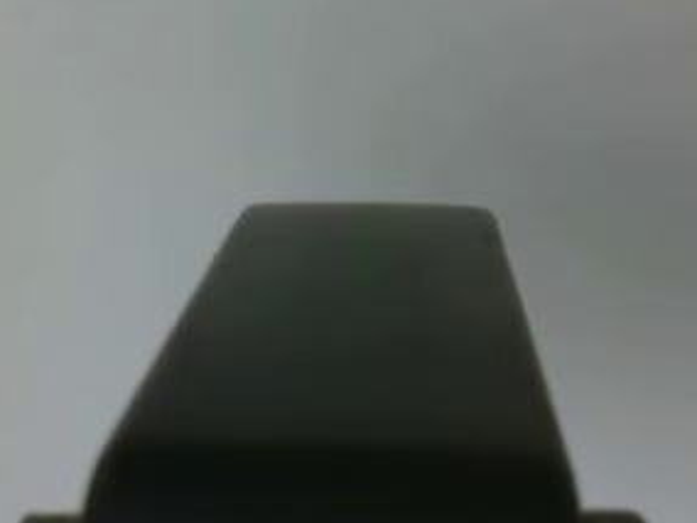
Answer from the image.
**Can you tell how far the spot at pixel (651, 467) is from the camera?**
approximately 26.0 centimeters

**what is distance between the spot at pixel (126, 69) and the spot at pixel (305, 148)**
approximately 3.6 centimeters

**Say the depth of the spot at pixel (487, 62).**
approximately 25.4 centimeters

**Is the spot at pixel (190, 28) less than 19 centimeters from the camera?**
no

**What depth would a depth sensor at the camera report for the spot at pixel (111, 25)?**
approximately 26.3 centimeters

**Kindly provide the distance between the spot at pixel (487, 62) and the spot at pixel (190, 28).**
approximately 5.3 centimeters

